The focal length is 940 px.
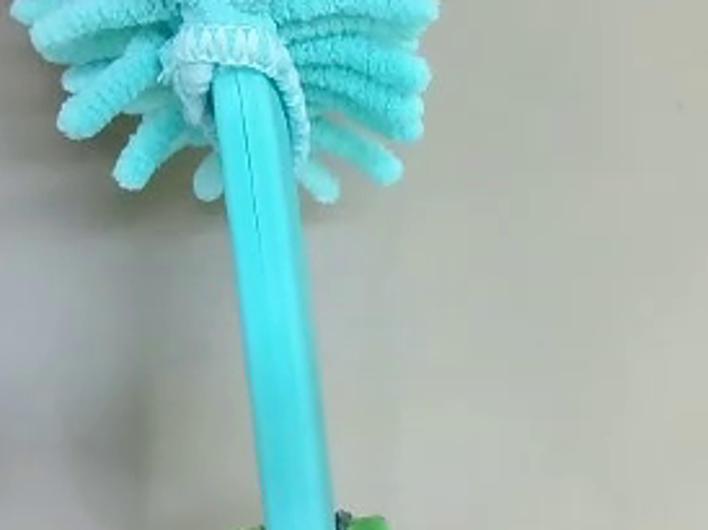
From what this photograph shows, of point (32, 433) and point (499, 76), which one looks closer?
point (32, 433)

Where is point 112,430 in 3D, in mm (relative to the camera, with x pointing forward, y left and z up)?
(210, 56, -38)

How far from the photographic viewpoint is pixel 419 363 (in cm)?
24.2

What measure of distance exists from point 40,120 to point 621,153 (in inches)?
6.64

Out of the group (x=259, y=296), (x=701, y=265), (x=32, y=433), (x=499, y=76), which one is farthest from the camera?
(x=701, y=265)

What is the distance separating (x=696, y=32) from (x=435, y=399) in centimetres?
15.7

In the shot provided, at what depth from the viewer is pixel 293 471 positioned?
122mm

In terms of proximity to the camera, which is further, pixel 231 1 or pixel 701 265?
pixel 701 265

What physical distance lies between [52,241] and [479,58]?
12.9cm

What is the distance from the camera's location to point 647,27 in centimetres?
28.9

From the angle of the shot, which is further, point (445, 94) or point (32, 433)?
point (445, 94)

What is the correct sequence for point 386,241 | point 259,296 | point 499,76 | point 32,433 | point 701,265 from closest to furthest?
point 259,296 → point 32,433 → point 386,241 → point 499,76 → point 701,265

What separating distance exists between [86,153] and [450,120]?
0.325 feet

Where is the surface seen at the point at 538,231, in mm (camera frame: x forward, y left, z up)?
(261, -52, 10)

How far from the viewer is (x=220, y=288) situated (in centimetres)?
22.4

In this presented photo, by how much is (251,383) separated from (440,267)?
129mm

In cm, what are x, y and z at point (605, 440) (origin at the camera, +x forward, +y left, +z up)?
(26.3, -7.4, -5.0)

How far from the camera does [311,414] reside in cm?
12.5

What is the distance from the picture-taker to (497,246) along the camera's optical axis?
25.6 centimetres

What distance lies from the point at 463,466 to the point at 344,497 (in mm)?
35

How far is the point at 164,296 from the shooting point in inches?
8.62

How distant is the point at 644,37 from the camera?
0.942ft

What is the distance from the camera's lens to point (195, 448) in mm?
217
